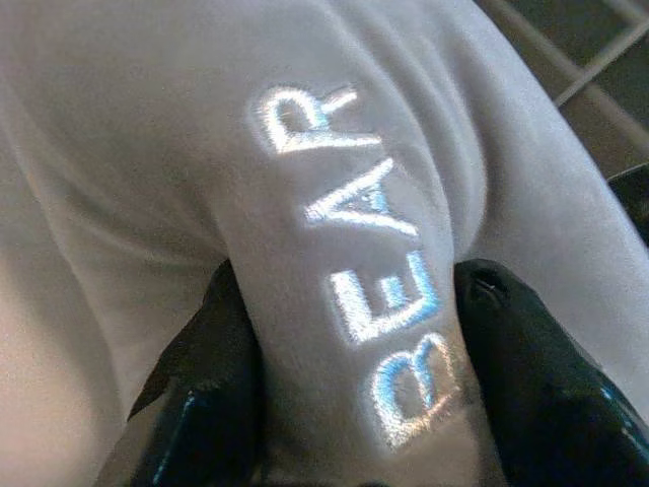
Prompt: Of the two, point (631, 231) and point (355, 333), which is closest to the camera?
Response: point (355, 333)

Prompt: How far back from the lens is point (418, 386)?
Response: 6.7 cm

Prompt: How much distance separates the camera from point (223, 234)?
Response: 7.0 cm

